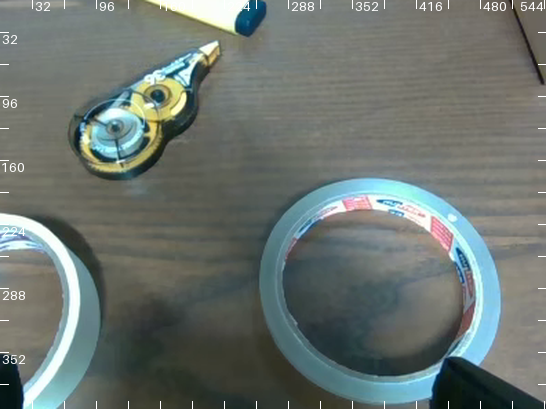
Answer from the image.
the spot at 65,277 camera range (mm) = 170
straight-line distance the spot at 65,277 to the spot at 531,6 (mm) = 272
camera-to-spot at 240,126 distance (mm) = 233
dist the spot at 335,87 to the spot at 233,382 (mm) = 158
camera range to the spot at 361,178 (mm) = 219
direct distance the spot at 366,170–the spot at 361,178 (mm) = 5
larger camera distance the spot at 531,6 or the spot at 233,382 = spot at 531,6
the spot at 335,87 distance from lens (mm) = 245
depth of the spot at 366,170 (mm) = 221
